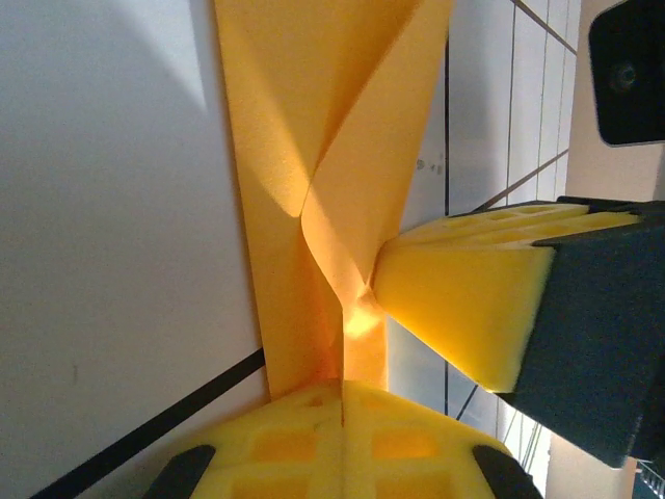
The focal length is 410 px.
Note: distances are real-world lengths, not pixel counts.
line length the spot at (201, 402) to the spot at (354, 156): 6 cm
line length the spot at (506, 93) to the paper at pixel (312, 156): 18 cm
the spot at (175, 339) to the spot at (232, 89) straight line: 4 cm
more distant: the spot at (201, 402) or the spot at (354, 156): the spot at (354, 156)
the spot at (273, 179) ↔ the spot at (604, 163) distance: 54 cm
